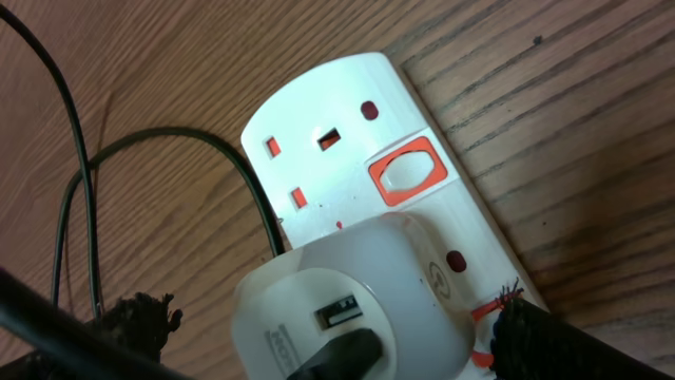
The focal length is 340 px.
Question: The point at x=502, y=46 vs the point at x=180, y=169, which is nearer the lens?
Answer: point at x=502, y=46

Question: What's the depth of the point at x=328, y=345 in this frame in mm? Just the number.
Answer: 79

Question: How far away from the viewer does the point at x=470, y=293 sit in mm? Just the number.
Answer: 102

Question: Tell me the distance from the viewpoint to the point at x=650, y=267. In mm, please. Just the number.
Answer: 101

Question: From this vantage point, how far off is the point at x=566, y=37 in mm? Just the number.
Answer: 108

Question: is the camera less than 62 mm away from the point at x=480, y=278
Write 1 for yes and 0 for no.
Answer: 0

